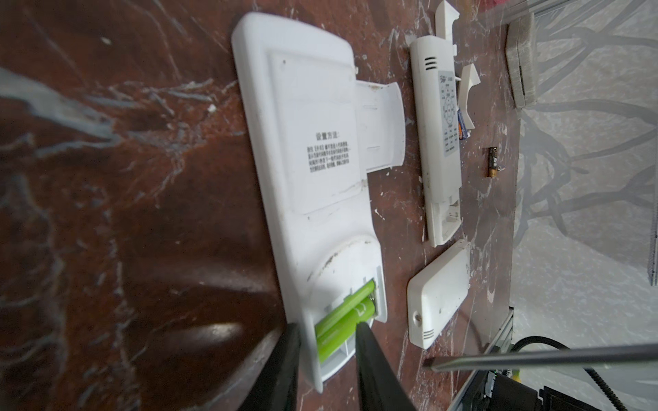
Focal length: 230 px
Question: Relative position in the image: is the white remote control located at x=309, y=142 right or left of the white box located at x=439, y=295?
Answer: Left

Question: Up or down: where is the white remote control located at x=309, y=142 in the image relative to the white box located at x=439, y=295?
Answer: Up

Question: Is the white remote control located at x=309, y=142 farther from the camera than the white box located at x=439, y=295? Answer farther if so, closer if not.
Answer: Closer

